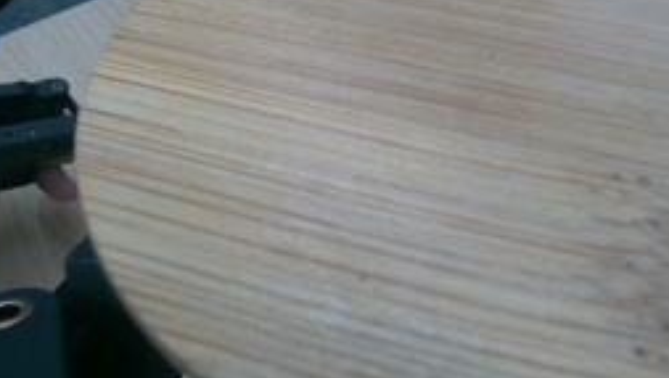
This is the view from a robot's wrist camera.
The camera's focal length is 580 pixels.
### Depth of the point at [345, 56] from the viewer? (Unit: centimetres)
About 7.2 centimetres

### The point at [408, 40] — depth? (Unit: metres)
About 0.073 metres

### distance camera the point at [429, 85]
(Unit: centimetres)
About 6.9 centimetres

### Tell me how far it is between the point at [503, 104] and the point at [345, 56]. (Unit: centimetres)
About 2.1 centimetres

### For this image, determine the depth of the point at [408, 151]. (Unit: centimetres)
About 6.4 centimetres

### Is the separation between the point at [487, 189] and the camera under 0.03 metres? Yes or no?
No

